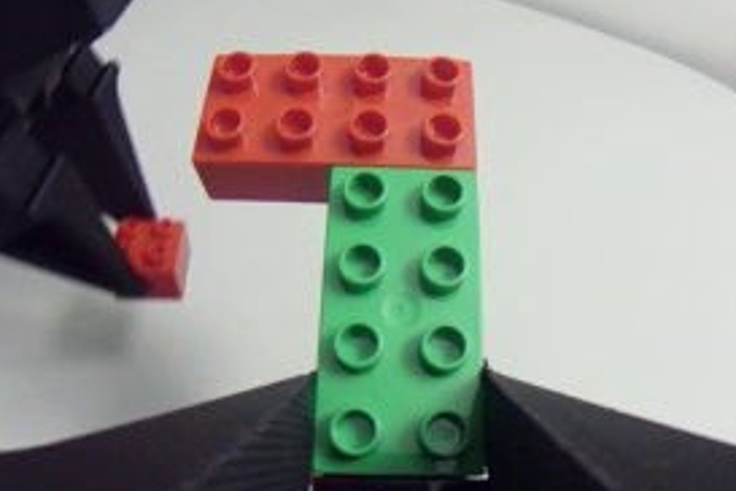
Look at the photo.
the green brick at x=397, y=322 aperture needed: 31 millimetres.
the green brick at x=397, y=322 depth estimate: 122 millimetres.
